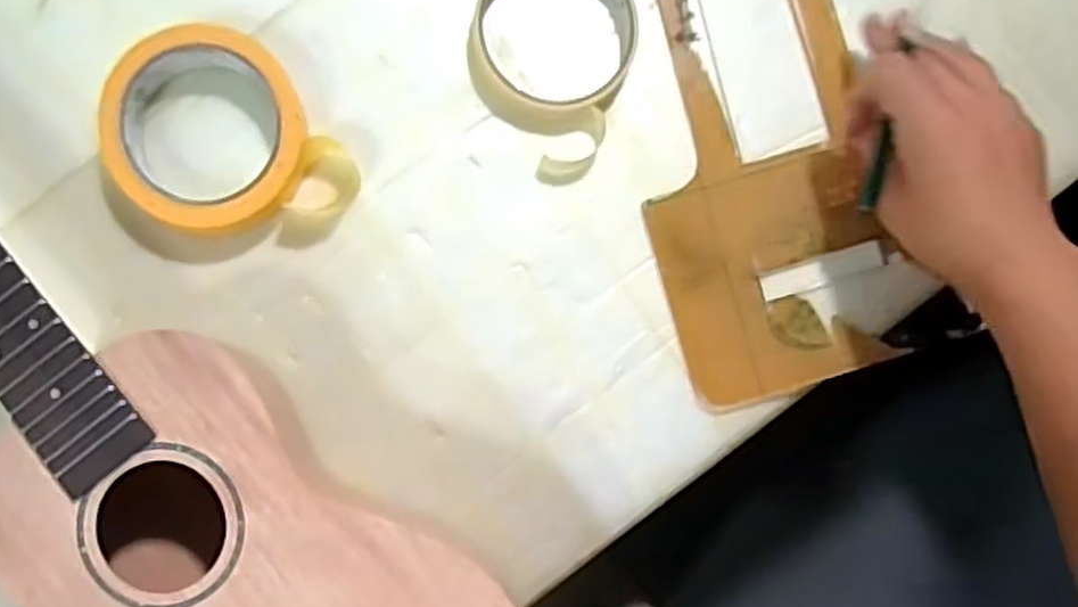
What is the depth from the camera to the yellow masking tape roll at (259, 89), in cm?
42.9
